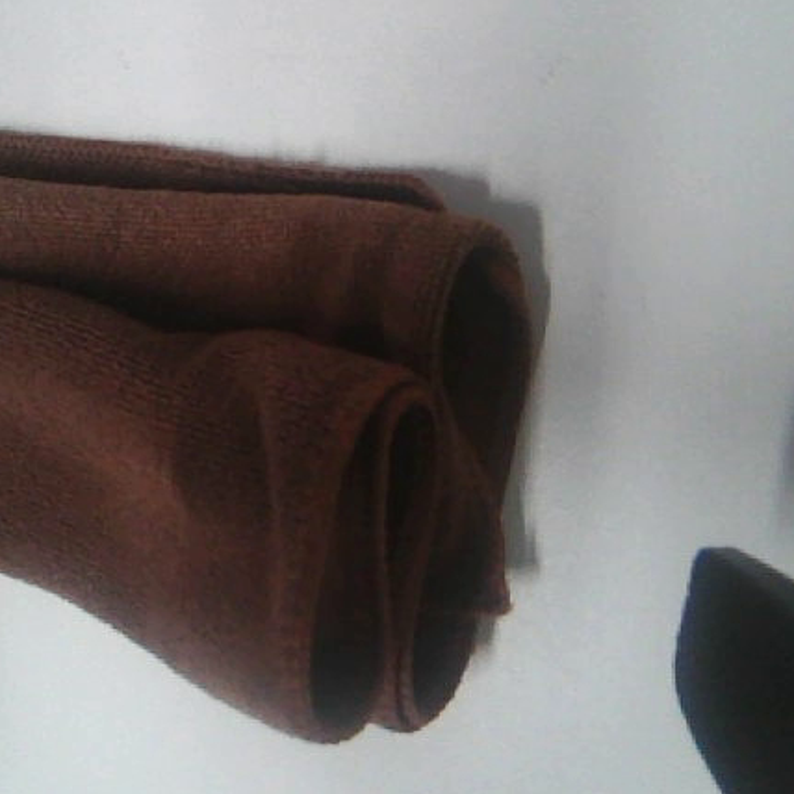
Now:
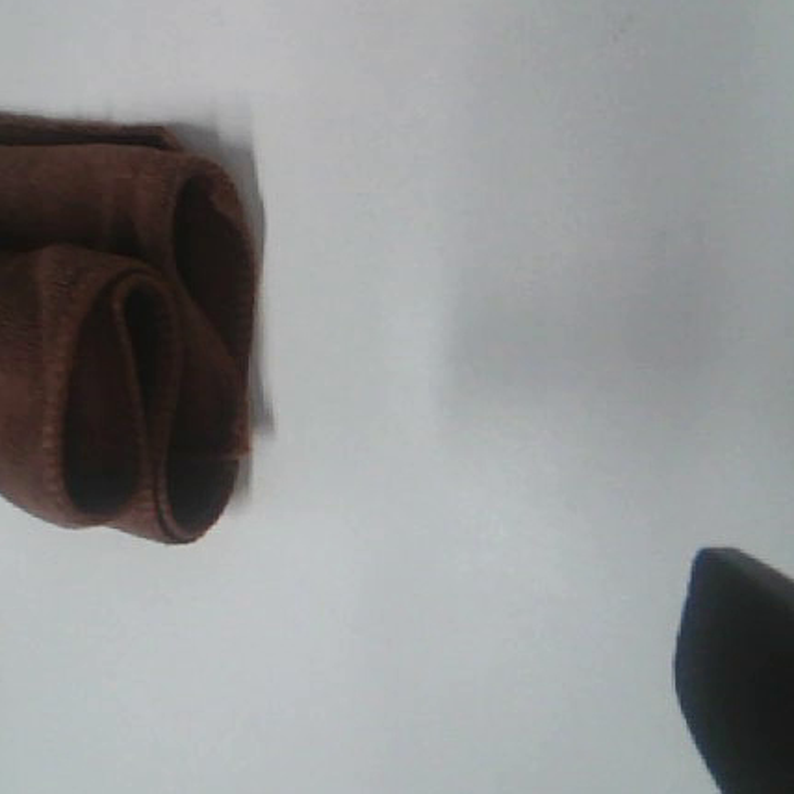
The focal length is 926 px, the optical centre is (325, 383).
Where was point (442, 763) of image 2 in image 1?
out of view
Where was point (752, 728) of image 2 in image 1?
on the gripper
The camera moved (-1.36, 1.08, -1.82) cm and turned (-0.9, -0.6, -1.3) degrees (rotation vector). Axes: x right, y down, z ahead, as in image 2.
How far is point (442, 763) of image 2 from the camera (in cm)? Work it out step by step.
Match in image 1: out of view, so can't triangulate
Depth by eye ≈ 22.2 cm
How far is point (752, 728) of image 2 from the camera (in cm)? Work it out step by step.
Match in image 1: it moves with the camera, so can't triangulate
Depth by eye ≈ 10.4 cm
